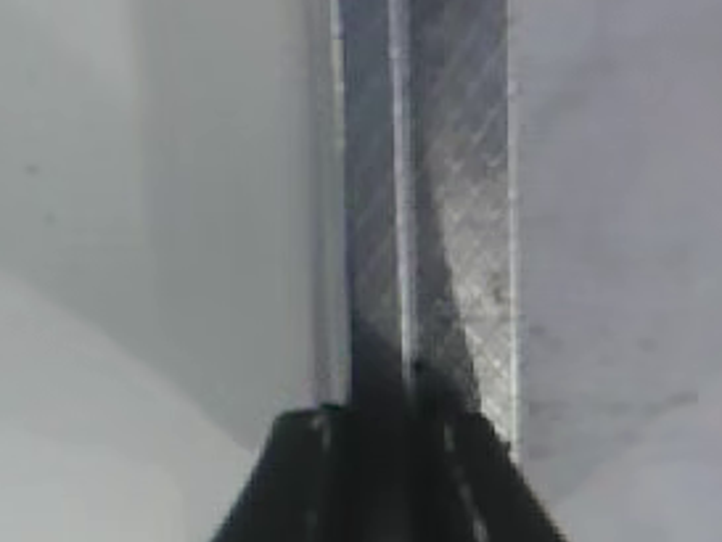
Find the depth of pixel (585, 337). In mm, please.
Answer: 125mm
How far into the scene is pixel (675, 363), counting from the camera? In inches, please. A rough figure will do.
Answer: 5in
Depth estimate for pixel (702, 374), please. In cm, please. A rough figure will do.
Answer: 13cm
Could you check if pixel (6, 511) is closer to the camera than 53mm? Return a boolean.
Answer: False
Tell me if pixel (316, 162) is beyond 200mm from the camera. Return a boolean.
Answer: False
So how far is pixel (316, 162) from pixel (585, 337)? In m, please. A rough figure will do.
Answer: 0.03m
